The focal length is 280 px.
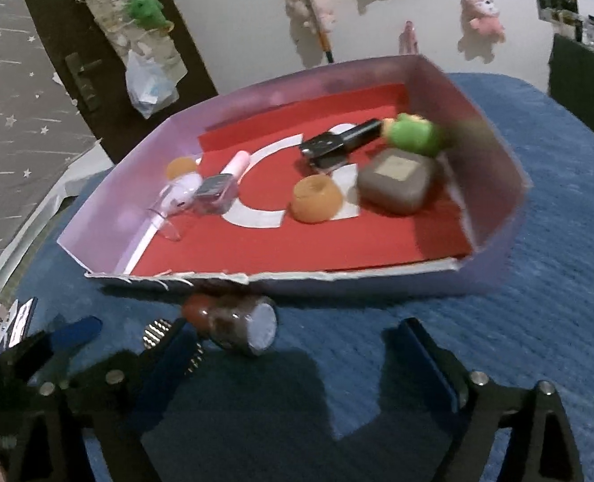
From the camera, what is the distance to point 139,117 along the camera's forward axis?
89.2 centimetres

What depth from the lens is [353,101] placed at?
258mm

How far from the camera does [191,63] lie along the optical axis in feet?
3.71

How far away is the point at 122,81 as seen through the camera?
779 millimetres

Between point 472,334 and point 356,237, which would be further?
point 356,237

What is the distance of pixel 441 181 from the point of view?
169 mm

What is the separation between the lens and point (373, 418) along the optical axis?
0.10 metres

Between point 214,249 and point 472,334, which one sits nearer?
point 472,334

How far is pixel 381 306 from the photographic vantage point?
0.429 ft

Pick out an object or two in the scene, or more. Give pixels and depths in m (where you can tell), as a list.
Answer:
- green toy (414, 133): 0.167 m
- black clip (339, 142): 0.211 m
- orange ring (316, 198)
- brown rounded case (397, 180): 0.157 m
- blue cloth (562, 338)
- clear square bottle (216, 194)

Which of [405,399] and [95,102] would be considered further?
[95,102]

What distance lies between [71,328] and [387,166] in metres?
0.28

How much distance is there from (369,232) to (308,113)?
178 millimetres

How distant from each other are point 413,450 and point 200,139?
0.36 metres

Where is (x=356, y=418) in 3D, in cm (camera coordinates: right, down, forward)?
(2.6, 7.7, 9.9)

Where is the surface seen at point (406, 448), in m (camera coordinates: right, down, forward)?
(0.046, 0.086, 0.082)

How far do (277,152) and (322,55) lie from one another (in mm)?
1153

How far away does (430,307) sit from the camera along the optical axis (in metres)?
0.12
